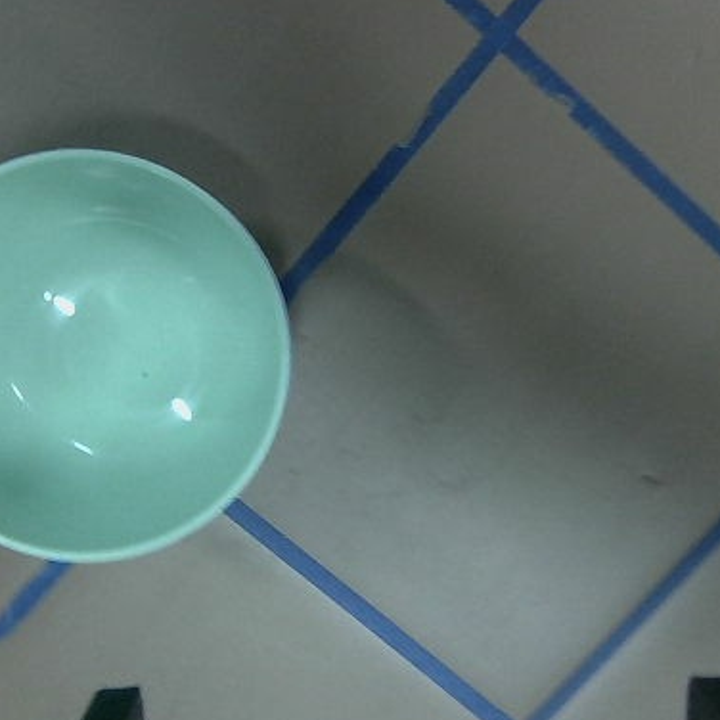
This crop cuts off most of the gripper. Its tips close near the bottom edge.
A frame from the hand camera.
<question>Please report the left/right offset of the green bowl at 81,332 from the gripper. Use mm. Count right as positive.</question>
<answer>-129</answer>
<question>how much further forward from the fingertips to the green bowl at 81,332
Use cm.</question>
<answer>24.0</answer>
